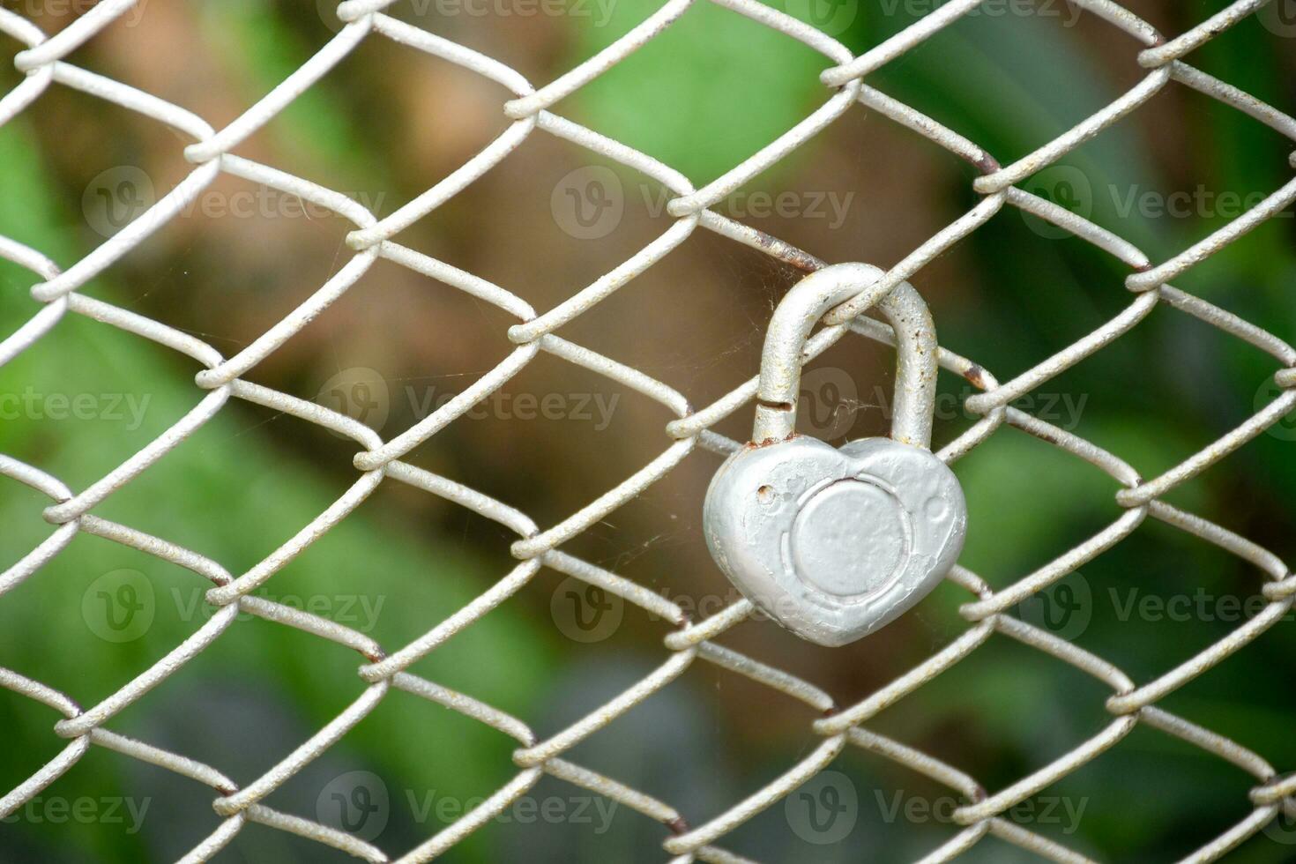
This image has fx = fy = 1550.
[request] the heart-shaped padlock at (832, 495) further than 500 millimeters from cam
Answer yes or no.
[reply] No
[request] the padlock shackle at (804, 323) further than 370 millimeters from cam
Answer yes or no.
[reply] No
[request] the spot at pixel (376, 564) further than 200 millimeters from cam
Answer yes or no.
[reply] Yes
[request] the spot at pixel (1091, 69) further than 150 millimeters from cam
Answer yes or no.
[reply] Yes
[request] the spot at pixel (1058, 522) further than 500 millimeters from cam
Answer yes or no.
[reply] No
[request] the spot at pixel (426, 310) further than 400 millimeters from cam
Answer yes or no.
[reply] No
